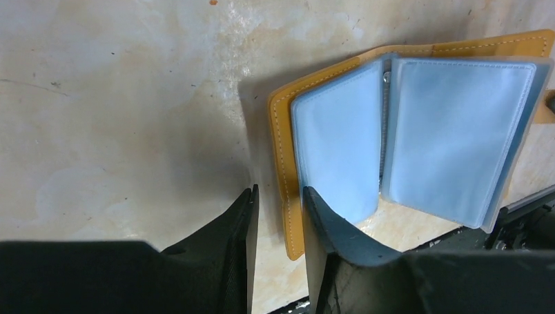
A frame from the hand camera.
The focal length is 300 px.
The distance from the camera to pixel (323, 71) is 5.4 inches.
The estimated depth of pixel (279, 219) from the camera is 6.7 inches.
From the lens, pixel (502, 139) is about 5.3 inches away.
The camera sees pixel (431, 3) at a depth of 6.2 inches.
Relative to the camera, pixel (530, 207) sits at a depth of 15.1 inches.
Depth-wise, of pixel (212, 16) and pixel (260, 272), the nearer is pixel (212, 16).
Pixel (530, 207) and pixel (279, 219) sit about 15.5 inches from each other.
